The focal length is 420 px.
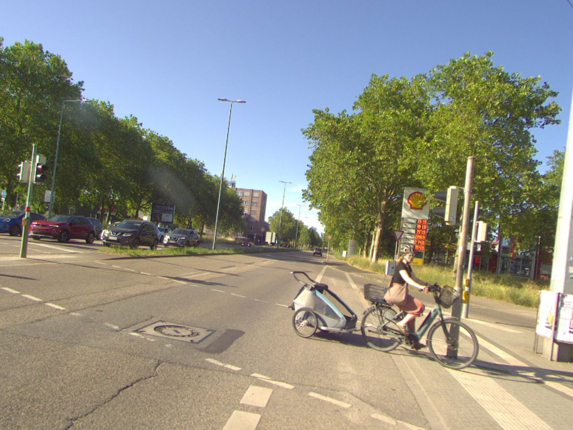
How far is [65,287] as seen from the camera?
829 centimetres

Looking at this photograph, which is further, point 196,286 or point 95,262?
point 95,262

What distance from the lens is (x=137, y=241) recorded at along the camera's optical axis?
75.3ft

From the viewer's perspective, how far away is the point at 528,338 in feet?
34.7

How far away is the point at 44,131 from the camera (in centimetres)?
3941

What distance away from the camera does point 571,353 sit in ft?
26.7

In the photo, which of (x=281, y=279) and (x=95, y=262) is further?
(x=281, y=279)

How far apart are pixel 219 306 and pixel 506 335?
7.18 meters

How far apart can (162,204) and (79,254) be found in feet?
173

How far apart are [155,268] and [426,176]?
19542 millimetres

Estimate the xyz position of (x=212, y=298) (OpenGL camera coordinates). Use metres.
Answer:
(-1.79, -1.93, -9.97)

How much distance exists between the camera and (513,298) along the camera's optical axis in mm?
22159

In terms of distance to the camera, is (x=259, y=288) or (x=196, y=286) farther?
(x=259, y=288)

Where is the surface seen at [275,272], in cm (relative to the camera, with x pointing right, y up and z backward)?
(-59, -283, -2116)

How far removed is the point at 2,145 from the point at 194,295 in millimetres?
38089

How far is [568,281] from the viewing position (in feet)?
27.1

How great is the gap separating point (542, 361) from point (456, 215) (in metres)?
3.28

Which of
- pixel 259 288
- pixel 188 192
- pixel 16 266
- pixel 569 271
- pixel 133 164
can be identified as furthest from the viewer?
pixel 188 192

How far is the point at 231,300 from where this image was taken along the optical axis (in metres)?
10.0

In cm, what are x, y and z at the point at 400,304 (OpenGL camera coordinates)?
(178, -136, -663)

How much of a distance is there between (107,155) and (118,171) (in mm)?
5631

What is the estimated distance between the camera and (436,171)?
81.5 ft

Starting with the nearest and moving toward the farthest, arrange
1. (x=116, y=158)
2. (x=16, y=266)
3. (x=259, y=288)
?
(x=16, y=266)
(x=259, y=288)
(x=116, y=158)
